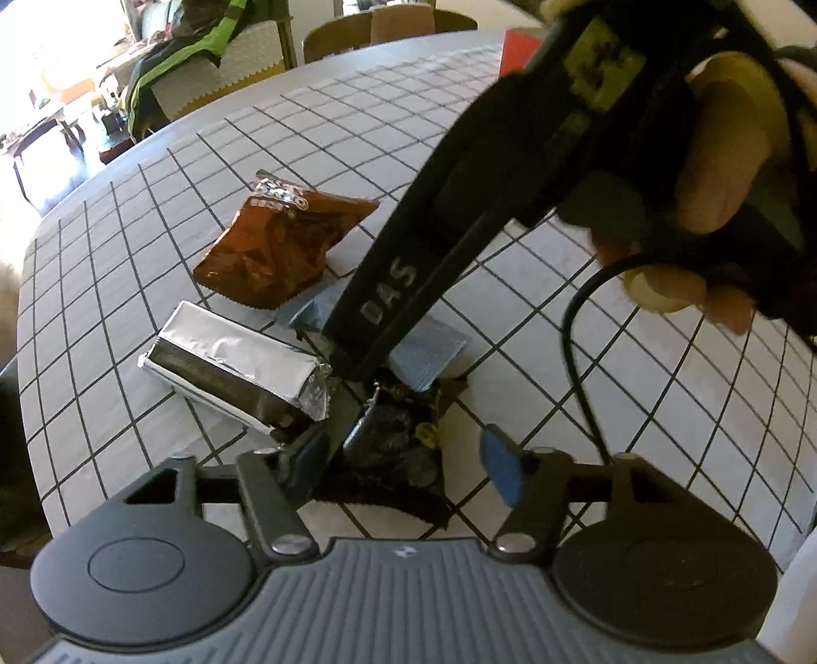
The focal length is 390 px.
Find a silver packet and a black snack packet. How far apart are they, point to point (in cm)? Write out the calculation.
Silver packet: pixel (262, 381), depth ≈ 17.7 cm
Black snack packet: pixel (387, 462), depth ≈ 15.4 cm
Offset in the image plane ≈ 6.9 cm
Depth offset = 17.7 − 15.4 = 2.3 cm
Distance = √(offset in the image plane² + depth offset²) = √(6.9² + 2.3²) = 7.3 cm
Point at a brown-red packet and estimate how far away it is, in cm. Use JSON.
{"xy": [270, 254], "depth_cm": 19.3}
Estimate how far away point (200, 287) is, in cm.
23.3
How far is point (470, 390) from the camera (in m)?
0.199
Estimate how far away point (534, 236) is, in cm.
26.2
